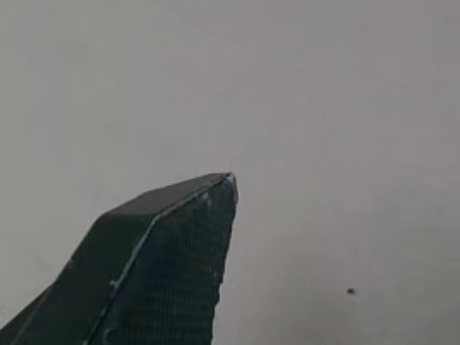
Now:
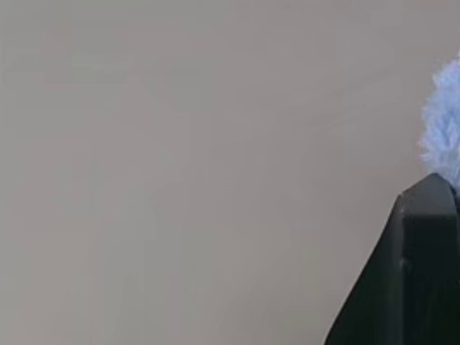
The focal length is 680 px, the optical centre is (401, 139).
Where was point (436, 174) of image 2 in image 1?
moved
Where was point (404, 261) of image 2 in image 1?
on the gripper
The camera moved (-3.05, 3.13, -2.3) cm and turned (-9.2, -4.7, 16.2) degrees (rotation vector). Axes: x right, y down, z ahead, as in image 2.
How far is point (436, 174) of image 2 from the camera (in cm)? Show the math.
In image 1: it moved, so can't triangulate
Depth by eye ≈ 8.6 cm
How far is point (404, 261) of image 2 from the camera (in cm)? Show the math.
In image 1: it moves with the camera, so can't triangulate
Depth by eye ≈ 7.1 cm
